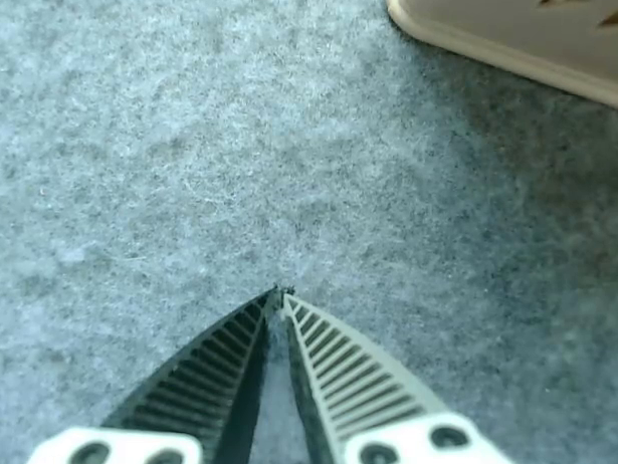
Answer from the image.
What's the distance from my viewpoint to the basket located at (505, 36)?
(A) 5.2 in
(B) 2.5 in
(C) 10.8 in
A
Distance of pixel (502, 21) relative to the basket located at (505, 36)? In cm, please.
0.7 cm
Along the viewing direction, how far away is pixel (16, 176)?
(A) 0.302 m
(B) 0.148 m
B
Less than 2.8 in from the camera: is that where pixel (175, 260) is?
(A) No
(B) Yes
A
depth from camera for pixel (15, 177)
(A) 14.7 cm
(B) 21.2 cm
A
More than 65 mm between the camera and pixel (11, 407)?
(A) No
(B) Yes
B
